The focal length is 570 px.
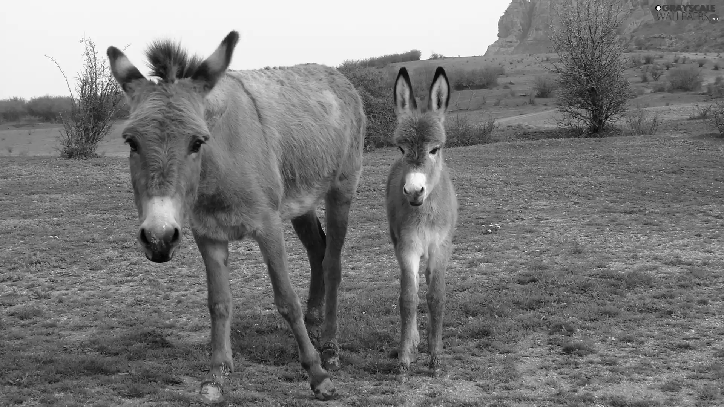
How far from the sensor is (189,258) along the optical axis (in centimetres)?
917

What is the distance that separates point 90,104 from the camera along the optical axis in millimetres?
21438

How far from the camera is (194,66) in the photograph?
3.86m

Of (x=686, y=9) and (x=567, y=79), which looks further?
(x=686, y=9)

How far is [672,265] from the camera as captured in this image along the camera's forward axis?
8.04m

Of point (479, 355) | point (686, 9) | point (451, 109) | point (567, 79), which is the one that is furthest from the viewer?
point (686, 9)

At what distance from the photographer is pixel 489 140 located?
22750mm

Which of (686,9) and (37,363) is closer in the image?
(37,363)

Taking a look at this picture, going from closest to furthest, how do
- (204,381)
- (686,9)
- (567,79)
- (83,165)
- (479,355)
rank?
(204,381)
(479,355)
(83,165)
(567,79)
(686,9)

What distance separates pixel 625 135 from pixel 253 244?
16.8 metres

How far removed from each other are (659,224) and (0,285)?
10.6 meters

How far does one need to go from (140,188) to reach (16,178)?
14.7 m

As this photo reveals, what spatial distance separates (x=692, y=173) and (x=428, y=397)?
1256 cm

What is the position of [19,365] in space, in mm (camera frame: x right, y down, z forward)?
(-2991, 1414, 5016)

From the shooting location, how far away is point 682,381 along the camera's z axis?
4684mm

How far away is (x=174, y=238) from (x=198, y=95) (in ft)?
3.37

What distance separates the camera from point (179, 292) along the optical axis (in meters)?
7.66

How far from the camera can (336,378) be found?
4.98m

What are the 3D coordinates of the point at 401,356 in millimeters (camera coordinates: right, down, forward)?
(340, 1334, 5012)

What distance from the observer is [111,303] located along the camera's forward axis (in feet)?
23.5

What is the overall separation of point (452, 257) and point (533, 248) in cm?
136

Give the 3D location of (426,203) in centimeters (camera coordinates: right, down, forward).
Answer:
(62, 0, 548)

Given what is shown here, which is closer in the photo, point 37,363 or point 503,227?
point 37,363
